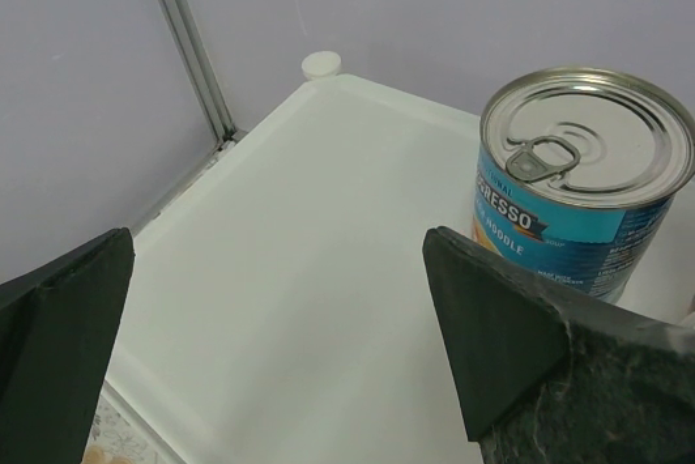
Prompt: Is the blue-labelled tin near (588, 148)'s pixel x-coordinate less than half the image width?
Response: no

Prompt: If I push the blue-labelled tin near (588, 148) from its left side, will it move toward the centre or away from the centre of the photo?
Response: away from the centre

